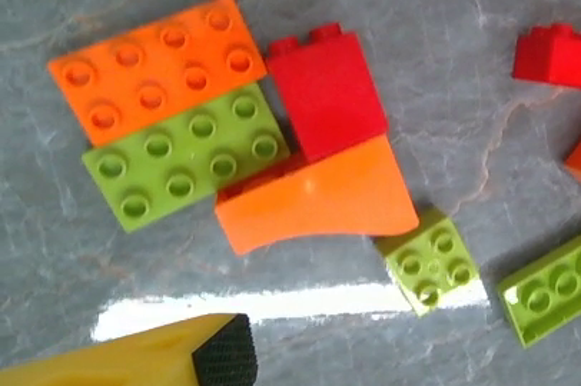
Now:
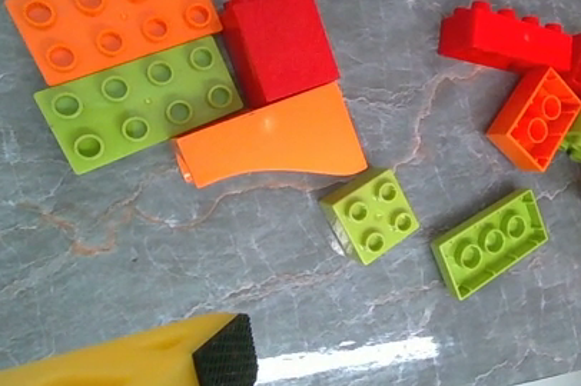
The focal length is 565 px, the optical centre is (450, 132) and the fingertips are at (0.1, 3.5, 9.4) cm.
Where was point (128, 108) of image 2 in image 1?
[171, 164]
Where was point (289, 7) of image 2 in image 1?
[332, 56]
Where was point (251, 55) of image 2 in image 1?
[291, 110]
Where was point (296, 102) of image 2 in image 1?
[340, 160]
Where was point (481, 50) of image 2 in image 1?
[559, 82]
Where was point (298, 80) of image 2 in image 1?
[341, 136]
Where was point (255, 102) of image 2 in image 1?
[299, 156]
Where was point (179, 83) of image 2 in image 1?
[222, 136]
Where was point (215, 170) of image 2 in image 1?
[255, 237]
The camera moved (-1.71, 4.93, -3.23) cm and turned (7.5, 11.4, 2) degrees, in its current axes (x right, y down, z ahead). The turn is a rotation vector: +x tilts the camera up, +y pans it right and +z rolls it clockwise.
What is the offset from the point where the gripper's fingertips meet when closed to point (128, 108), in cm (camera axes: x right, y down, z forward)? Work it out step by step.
Same point in image 1: (171, 164)
Lens distortion: small
Corrected for the turn = (171, 164) rotated by (-7.5, -11.4, -2) degrees = (9, 262)
Disparity in y = 262 - 108 = 154 px
Pixels from centre = 262 - 132 = 130 px
Depth = (focal length * move down - pixels from centre * move ahead) / disparity = (565 * 4.93 - 130 * (-3.23)) / 154 = (2785.45 - (-419.9)) / 154 = 3205.35 / 154 = 20.8 cm
Right of the camera = (x - centre x) * depth / focal length = (128 - 450) * 20.8 / 565 = -11.9 cm
Down from the camera = (y - centre y) * depth / focal length = (108 - 132) * 20.8 / 565 = -0.9 cm
Offset = (right, down, depth) - fingertips = (-11.9, -0.9, 20.8) - (0.1, 3.5, 9.4) = (-12.0, -4.4, 11.4) cm
If I closed now, would that point be between the fingertips? no
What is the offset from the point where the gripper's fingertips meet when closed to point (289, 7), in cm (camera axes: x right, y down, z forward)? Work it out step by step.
Same point in image 1: (332, 56)
Lens distortion: small
Corrected for the turn = (332, 56) rotated by (-7.5, -11.4, -2) degrees = (208, 135)
Disparity in y = 135 - 7 = 128 px
Pixels from centre = 135 - 132 = 3 px
Depth = (focal length * move down - pixels from centre * move ahead) / disparity = (565 * 4.93 - 3 * (-3.23)) / 128 = (2785.45 - (-9.69)) / 128 = 2795.14 / 128 = 21.8 cm
Right of the camera = (x - centre x) * depth / focal length = (289 - 450) * 21.8 / 565 = -6.2 cm
Down from the camera = (y - centre y) * depth / focal length = (7 - 132) * 21.8 / 565 = -4.8 cm
Offset = (right, down, depth) - fingertips = (-6.2, -4.8, 21.8) - (0.1, 3.5, 9.4) = (-6.3, -8.3, 12.4) cm
If I closed now, would that point be between the fingertips? no
